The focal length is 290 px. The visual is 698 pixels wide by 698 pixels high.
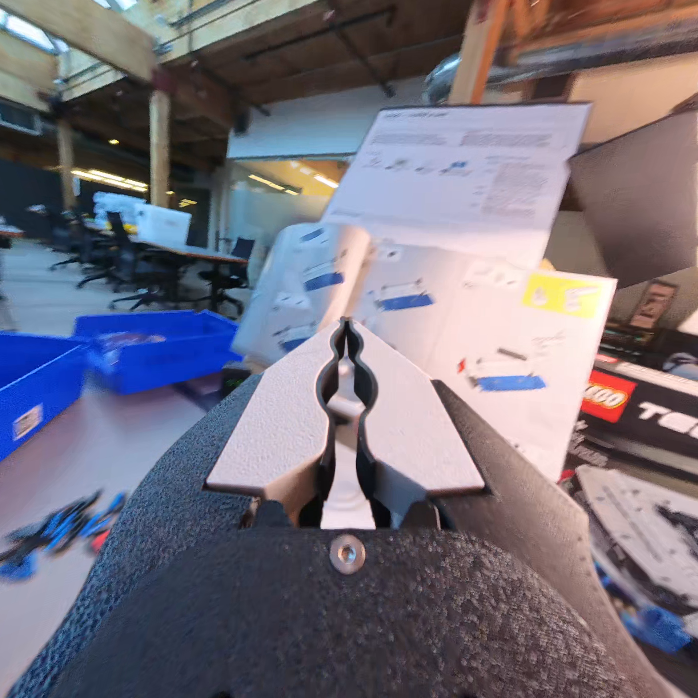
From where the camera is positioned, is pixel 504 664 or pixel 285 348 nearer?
pixel 504 664

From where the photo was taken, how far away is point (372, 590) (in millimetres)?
45

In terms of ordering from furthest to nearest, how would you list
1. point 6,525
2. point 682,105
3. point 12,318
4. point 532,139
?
point 12,318
point 532,139
point 6,525
point 682,105

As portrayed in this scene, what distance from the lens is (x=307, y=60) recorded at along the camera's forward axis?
3907 millimetres

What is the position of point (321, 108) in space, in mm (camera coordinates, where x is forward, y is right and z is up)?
(4313, -404, 3542)

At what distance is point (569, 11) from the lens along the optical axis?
258.9 cm

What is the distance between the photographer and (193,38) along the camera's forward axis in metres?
3.768

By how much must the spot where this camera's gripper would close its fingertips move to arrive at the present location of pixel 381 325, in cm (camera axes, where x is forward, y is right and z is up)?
(18.2, 3.7, 1.2)

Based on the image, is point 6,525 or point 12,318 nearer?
point 6,525

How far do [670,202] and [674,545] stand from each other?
0.983 ft

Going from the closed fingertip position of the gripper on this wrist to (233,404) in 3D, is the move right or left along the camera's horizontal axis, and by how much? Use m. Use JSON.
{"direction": "left", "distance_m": 0.034}

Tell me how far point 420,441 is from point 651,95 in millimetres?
4032

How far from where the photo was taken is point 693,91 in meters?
2.256

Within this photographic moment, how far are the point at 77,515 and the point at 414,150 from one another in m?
0.610

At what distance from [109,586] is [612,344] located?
8.963ft

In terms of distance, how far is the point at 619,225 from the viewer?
280 mm

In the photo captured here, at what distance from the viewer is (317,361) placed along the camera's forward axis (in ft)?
0.338

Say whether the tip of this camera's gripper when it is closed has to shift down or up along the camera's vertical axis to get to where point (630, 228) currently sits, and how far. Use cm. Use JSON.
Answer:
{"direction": "up", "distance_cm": 10.2}

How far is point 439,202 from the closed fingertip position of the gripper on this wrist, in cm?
29.8

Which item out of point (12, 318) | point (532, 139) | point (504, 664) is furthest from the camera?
point (12, 318)

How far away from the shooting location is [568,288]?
28.7cm

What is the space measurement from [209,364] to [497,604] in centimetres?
72.2

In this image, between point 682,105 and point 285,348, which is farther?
point 285,348

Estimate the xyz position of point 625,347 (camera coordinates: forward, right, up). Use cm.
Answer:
(197.4, 186.6, 1.1)

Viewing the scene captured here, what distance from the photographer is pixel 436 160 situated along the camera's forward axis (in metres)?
0.396

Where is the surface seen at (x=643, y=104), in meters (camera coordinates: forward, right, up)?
(2.476, 2.488, 2.067)

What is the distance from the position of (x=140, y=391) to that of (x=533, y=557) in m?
0.681
